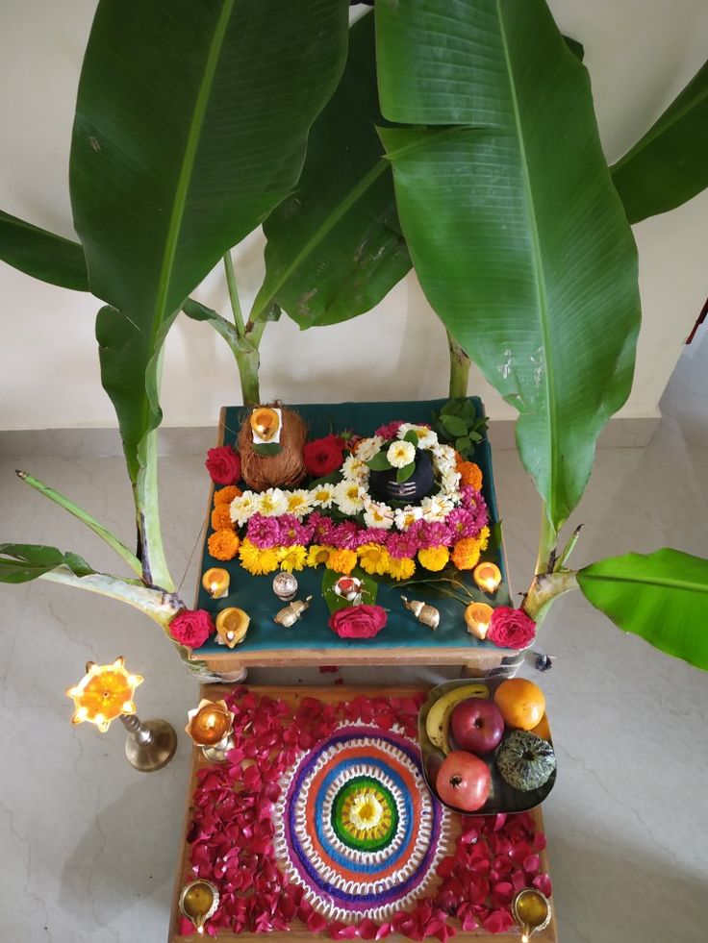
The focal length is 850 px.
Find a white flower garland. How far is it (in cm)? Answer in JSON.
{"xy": [360, 491], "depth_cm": 116.5}
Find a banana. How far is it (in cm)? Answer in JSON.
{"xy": [445, 711], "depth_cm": 113.1}
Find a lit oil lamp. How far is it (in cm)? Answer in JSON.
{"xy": [119, 703], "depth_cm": 105.5}
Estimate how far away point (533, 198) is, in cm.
89.4
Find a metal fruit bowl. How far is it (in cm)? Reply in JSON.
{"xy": [498, 784], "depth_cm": 108.1}
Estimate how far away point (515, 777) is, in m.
1.059
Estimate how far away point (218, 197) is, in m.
0.848
